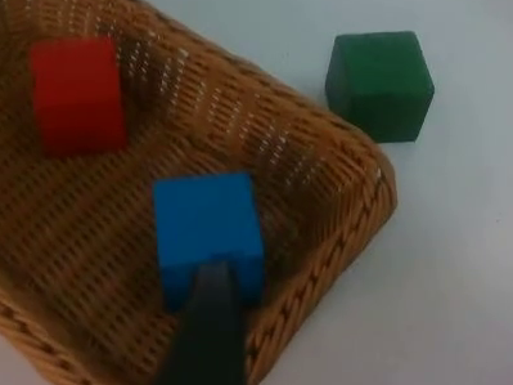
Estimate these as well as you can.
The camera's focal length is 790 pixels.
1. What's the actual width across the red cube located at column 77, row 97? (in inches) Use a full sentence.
To fit around the red cube located at column 77, row 97, the fingers should spread 1.9 inches.
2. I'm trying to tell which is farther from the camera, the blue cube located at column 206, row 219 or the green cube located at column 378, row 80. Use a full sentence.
Seen from the camera, of the blue cube located at column 206, row 219 and the green cube located at column 378, row 80 the further one is the green cube.
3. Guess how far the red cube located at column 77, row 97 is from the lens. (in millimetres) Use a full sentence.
The red cube located at column 77, row 97 has a depth from the camera of 441 millimetres.
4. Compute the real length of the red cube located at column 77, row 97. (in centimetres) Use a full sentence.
Tip to tip, the red cube located at column 77, row 97 measures about 6.8 centimetres.
